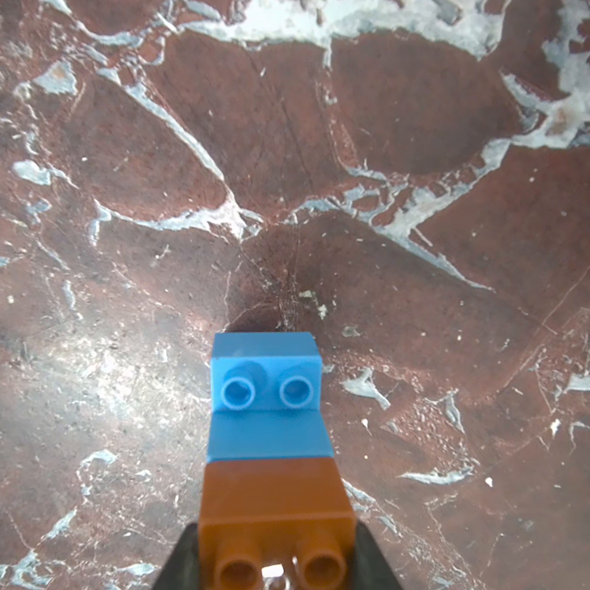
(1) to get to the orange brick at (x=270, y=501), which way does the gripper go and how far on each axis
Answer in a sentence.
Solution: Travel 0 cm to the left, 2 cm up and 1 cm back.
